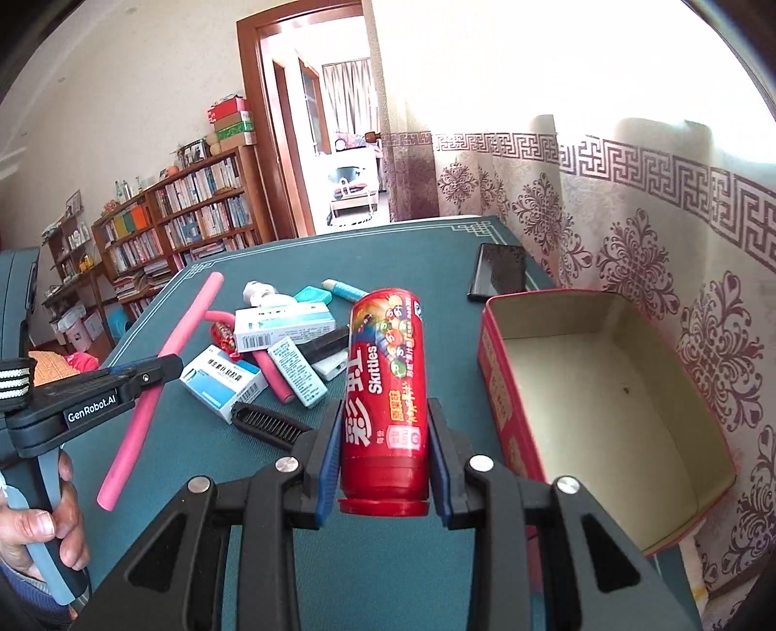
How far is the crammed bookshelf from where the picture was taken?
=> 159.3 cm
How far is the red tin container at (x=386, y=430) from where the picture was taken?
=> 9.5 cm
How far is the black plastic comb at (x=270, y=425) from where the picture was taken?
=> 24.7 cm
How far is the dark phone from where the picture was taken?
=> 40.5 cm
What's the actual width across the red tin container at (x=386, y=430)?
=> 2.9 cm
